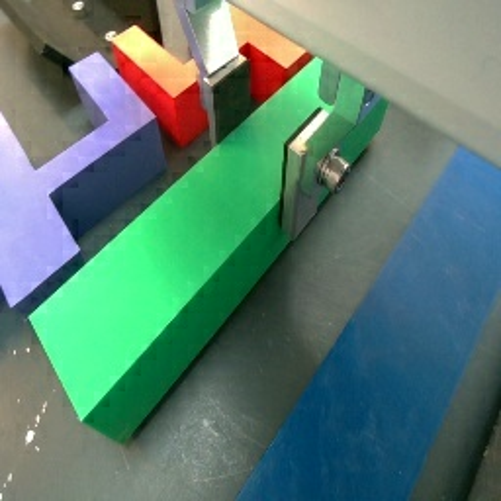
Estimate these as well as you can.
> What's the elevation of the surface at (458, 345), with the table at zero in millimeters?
37mm.
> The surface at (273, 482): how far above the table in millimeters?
37mm.
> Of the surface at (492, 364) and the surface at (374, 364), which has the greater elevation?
The surface at (374, 364).
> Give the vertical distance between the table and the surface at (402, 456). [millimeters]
37mm.
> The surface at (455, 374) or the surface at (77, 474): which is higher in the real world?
The surface at (455, 374).
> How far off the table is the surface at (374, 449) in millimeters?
37mm.
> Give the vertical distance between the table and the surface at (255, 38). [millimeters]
30mm.
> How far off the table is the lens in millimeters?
141mm.
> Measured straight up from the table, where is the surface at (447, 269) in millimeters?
37mm.
